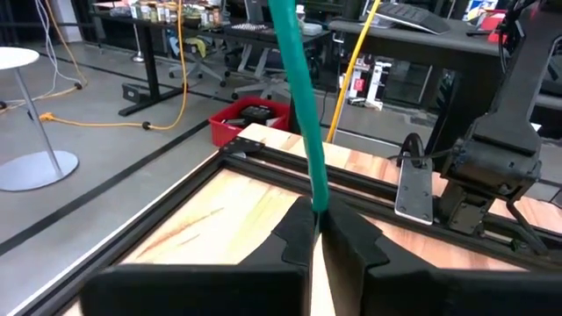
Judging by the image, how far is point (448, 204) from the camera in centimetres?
38.0

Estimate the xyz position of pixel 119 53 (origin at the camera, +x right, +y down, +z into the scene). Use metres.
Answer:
(-2.275, -1.497, 3.913)

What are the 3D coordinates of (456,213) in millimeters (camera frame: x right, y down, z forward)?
(225, 69, 368)

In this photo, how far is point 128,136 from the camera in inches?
82.86

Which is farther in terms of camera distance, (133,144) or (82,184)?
(133,144)

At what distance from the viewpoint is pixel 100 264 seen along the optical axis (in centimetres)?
30.0

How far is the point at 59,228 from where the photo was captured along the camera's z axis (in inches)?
52.82

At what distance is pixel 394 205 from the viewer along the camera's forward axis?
407mm

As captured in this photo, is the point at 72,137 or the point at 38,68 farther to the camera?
the point at 38,68

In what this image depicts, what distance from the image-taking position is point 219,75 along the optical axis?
3.272 meters

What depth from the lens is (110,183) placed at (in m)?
1.656

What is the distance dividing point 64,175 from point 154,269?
2.060 m

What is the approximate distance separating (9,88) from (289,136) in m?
3.262

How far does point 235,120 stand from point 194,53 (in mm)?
1377

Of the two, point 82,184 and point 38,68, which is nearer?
point 82,184

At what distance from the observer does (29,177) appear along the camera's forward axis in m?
1.611

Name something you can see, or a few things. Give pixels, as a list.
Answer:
- teal cord [318, 195]

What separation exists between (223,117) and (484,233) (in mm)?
1932
